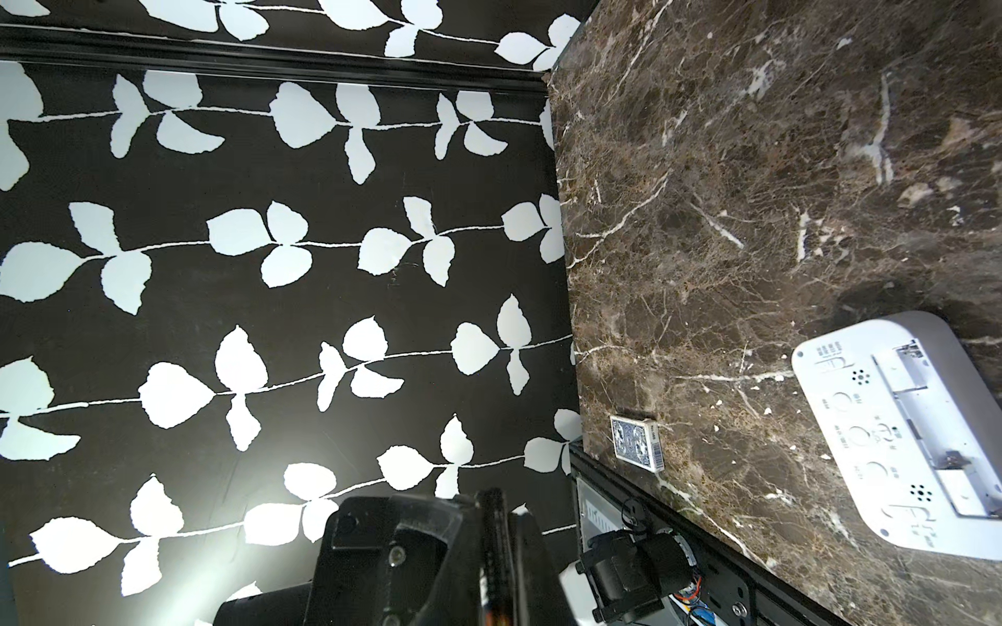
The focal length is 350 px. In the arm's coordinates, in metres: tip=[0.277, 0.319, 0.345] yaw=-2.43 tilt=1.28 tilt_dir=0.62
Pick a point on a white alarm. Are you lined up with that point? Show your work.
White alarm: at (906, 409)
Where the gripper would land if lowered straight down: right of the picture
Gap right in the picture ≈ -0.040 m
Gap up in the picture ≈ -0.047 m
Picture right, in the arm's axes = (cos(yaw), sin(yaw)) = (cos(-2.43), sin(-2.43)) = (-0.757, -0.653)
Picture up, in the arm's axes = (-sin(yaw), cos(yaw)) = (0.653, -0.757)
Move = gap right × picture right + gap up × picture up = -0.040 × (-0.757, -0.653) + (-0.047) × (0.653, -0.757) = (0.000, 0.062) m
Goal = tip + move = (0.277, 0.319) + (0.000, 0.062) = (0.277, 0.381) m
Distance to move = √(0.000² + 0.062²) = 0.062 m
Lined up (within 0.02 m)? 0.062 ≥ 0.02, so no
